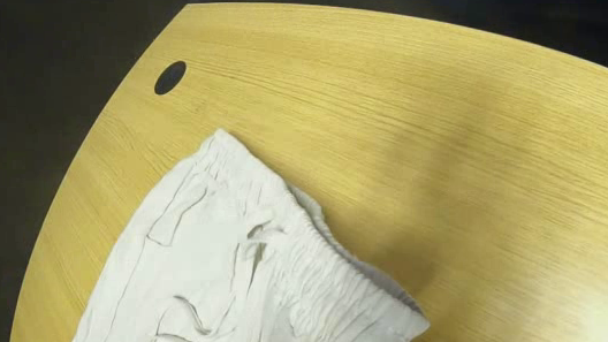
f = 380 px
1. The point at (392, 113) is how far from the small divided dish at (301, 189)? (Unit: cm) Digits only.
can't see any small divided dish
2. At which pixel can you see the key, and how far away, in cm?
not in view
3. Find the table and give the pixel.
(524, 164)
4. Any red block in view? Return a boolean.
false
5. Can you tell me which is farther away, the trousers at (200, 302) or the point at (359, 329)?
trousers at (200, 302)
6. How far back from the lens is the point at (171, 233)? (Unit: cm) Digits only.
30.9
